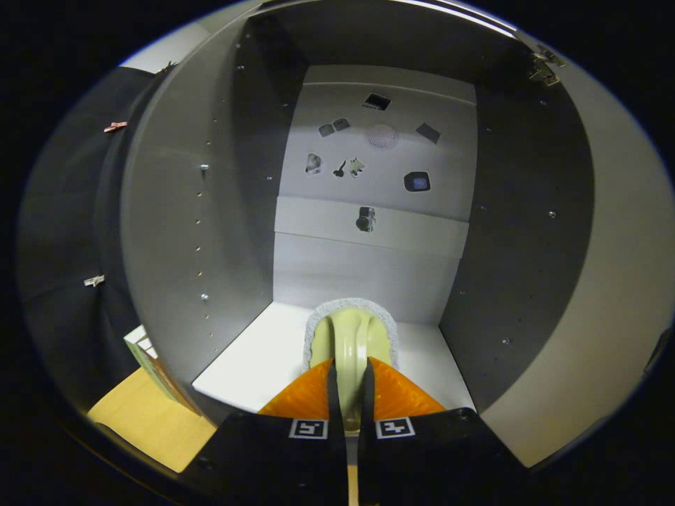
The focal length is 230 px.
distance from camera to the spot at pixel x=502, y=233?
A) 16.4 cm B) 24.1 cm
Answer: B) 24.1 cm
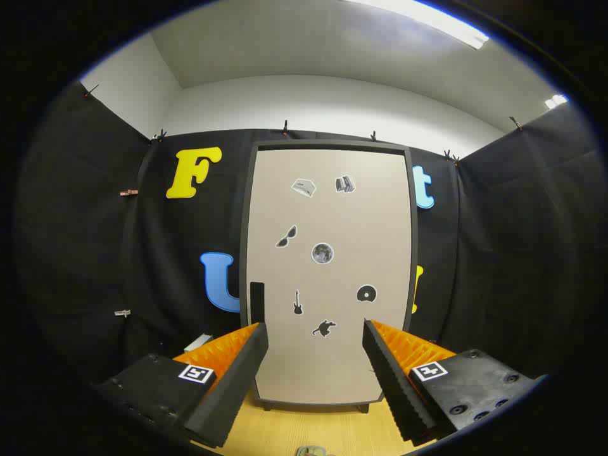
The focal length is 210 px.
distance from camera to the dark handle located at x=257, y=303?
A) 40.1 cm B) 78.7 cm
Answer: A) 40.1 cm
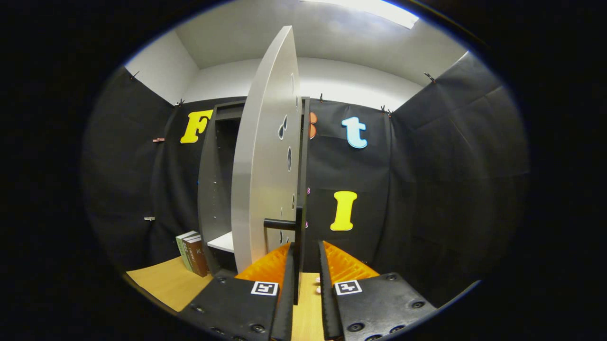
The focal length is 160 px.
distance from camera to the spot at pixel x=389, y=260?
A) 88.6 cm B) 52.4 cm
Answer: A) 88.6 cm
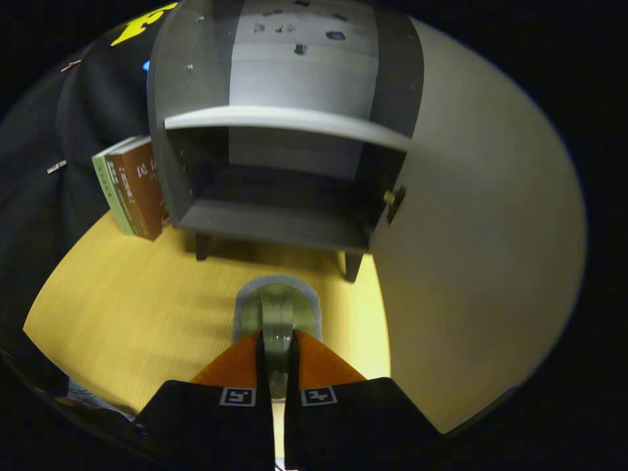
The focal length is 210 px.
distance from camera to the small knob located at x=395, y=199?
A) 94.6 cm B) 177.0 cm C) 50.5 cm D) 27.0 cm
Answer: D) 27.0 cm
